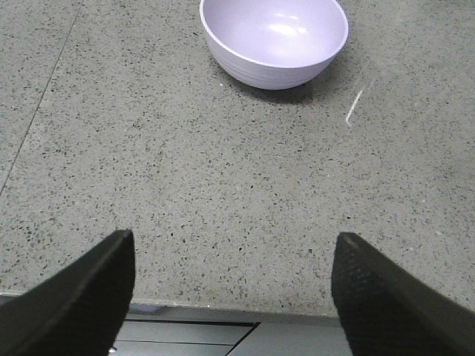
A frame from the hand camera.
To be level with the bowl, the gripper must still advance 30.1 cm.
Horizontally, the bowl is offset from the gripper to the right.
Seen from the wrist camera, the bowl sits off the gripper axis vertically, at 5.2 cm up.
